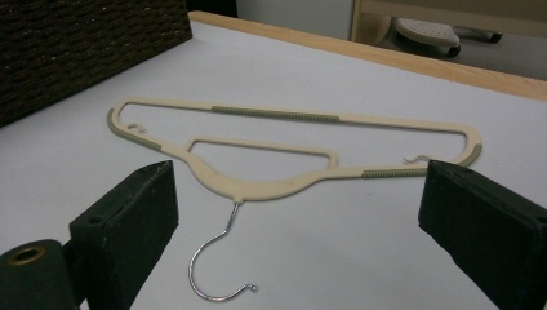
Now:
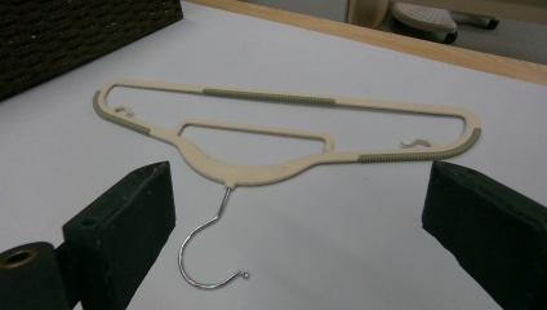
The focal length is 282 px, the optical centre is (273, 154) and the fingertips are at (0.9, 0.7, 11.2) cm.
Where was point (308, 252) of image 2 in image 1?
[315, 264]
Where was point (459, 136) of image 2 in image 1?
[461, 152]
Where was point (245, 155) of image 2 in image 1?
[253, 171]
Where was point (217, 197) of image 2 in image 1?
[226, 212]
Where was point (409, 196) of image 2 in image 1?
[411, 210]
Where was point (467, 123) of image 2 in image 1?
[469, 139]
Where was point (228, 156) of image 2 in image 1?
[236, 172]
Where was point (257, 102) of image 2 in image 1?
[264, 119]
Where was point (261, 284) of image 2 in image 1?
[268, 296]
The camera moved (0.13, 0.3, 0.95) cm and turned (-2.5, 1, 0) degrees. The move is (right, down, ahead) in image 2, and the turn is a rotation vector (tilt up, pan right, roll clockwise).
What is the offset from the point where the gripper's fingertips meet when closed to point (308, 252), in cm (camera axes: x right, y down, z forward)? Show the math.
Same point in image 1: (315, 264)
Lens distortion: small
Corrected for the turn = (315, 264) rotated by (2.5, -1, 0) degrees = (309, 250)
Shift in y = 250 − 252 = -2 px, too small to triangulate
Depth ≈ 18.9 cm
Right of the camera = (x − centre x) × depth ÷ focal length = (308 − 273) × 18.9 ÷ 282 = 2.3 cm
Down from the camera = (y − centre y) × depth ÷ focal length = (252 − 154) × 18.9 ÷ 282 = 6.6 cm
From the fingertips = (right, down, depth) − fingertips = (2.3, 6.6, 18.9) − (0.9, 0.7, 11.2) = (1.4, 5.9, 7.7) cm
If I closed now, would that point be between the fingertips? no
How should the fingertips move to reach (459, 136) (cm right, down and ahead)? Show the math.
Same point in image 1: (461, 152)
Lens distortion: small
Corrected for the turn = (461, 152) rotated by (2.5, -1, 0) degrees = (454, 140)
Shift in x = 454 − 459 = -5 px, too small to triangulate
Depth ≈ 25.5 cm
Right of the camera ≈ 17.1 cm
Down from the camera ≈ -1.7 cm
From the fingertips = (right, down, depth) − fingertips = (17.1, -1.7, 25.5) − (0.9, 0.7, 11.2) = (16.2, -2.4, 14.3) cm
If I closed now, would that point be between the fingertips? no
